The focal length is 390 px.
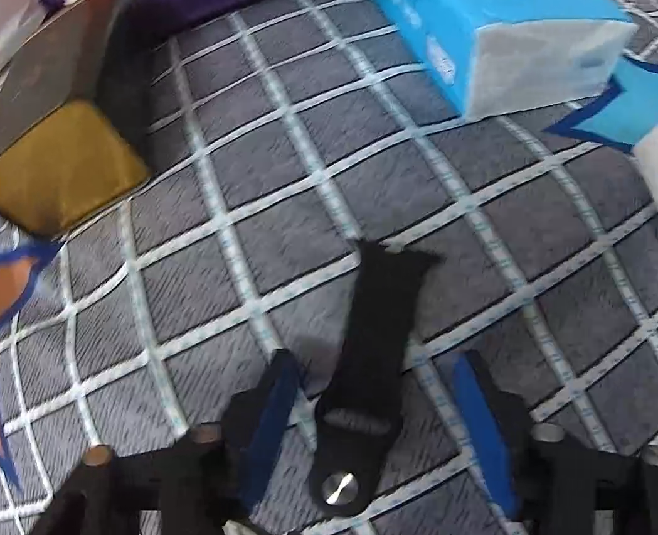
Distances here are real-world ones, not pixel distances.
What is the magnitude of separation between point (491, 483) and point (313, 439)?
2.46 inches

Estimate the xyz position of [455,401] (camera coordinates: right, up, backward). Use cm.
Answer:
(4.0, -4.4, -11.5)

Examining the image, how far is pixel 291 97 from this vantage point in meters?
0.17

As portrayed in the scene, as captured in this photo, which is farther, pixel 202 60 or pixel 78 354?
pixel 202 60

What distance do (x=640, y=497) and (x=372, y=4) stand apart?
0.829ft

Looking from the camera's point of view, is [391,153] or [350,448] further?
[391,153]

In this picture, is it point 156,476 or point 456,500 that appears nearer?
point 156,476

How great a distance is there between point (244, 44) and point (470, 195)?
0.15m

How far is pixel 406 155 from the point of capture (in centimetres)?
14.7

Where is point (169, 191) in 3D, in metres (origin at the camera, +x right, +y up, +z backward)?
(-0.071, 0.033, -0.158)

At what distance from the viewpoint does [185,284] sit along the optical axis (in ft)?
0.46

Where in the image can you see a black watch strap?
(367,366)

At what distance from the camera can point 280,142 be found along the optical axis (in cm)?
15.9

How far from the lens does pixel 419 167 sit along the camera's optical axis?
14.4 centimetres

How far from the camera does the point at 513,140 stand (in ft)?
0.47

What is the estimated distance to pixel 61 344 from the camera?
140 millimetres

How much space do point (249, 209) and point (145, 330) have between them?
2.47 inches

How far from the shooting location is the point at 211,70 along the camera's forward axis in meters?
0.18
